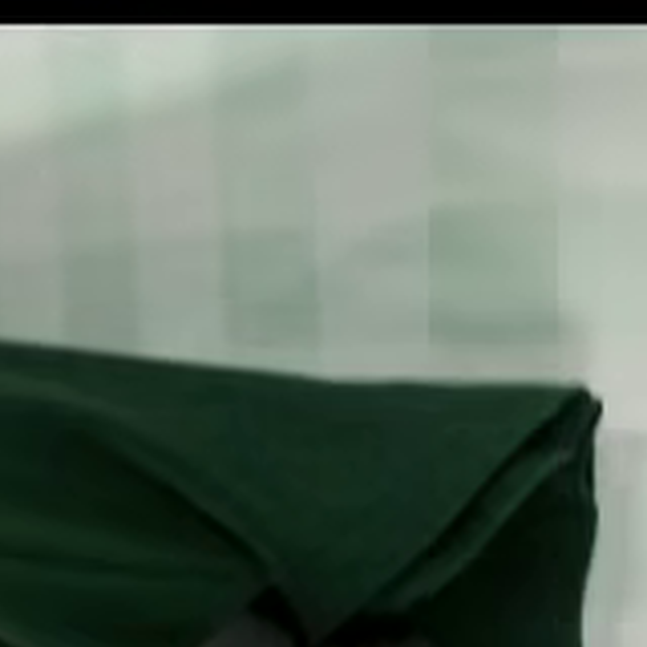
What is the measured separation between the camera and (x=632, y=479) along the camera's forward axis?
25.1 centimetres

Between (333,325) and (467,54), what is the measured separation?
8.9cm

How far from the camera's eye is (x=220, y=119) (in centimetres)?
31.7

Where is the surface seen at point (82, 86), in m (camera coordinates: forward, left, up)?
(0.347, 0.088, 0.086)

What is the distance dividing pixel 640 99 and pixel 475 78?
4.7 centimetres

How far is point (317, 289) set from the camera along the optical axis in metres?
0.30

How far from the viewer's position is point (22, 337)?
0.38 metres

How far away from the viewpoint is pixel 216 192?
319mm

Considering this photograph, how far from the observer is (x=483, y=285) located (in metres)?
0.27

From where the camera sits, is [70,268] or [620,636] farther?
[70,268]

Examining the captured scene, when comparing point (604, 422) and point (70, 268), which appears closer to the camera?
point (604, 422)

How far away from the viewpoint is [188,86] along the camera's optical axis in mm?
323

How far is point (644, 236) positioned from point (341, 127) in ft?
0.32

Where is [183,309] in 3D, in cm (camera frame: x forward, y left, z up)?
(33.0, 5.0, 0.5)

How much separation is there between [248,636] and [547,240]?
0.15m

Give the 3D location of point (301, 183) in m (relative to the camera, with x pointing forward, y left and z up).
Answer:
(0.301, 0.007, 0.044)

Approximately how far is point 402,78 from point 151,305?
0.12 metres

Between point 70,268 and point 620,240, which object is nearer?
point 620,240

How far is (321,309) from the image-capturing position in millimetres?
300

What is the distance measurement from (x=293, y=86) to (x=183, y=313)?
86 mm

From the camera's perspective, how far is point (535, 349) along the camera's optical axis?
10.36 inches
